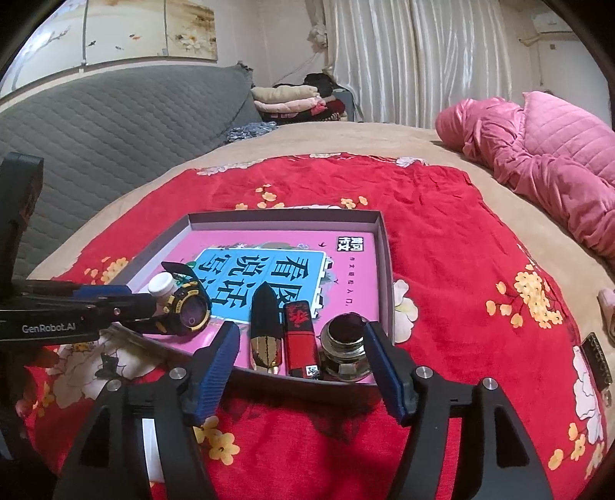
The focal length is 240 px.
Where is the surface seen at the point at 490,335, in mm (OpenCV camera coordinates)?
(170, 65, 158)

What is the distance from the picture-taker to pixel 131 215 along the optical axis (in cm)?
45.3

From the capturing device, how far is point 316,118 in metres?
1.600

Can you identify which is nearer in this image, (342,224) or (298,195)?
(342,224)

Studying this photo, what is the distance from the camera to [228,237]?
332 millimetres

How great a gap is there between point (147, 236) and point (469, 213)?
0.569 meters

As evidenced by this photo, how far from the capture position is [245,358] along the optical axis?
17.2 centimetres

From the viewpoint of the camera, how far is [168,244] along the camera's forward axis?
1.039 ft

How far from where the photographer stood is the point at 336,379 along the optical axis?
0.465 ft

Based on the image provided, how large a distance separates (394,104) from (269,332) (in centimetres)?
280.9

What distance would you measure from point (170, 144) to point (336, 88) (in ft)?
6.762

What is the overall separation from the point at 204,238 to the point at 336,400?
29.5 centimetres

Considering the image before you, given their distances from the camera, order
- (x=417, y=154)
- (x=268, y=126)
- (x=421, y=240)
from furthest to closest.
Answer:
(x=268, y=126), (x=417, y=154), (x=421, y=240)

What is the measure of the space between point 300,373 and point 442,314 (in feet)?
0.449

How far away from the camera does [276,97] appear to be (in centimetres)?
151.2

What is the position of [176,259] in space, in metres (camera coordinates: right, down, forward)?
(-0.179, -0.006, 0.299)

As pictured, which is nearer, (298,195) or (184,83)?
(298,195)

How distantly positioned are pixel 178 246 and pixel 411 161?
1.852 feet

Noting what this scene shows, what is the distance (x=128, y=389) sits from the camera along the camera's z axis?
0.201 ft

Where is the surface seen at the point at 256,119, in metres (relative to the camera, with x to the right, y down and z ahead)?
(-0.359, -1.100, 1.547)

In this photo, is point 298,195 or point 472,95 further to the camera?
point 472,95

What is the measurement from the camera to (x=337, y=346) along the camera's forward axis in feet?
0.452

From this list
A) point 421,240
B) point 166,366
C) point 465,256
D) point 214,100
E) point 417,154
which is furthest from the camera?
point 214,100
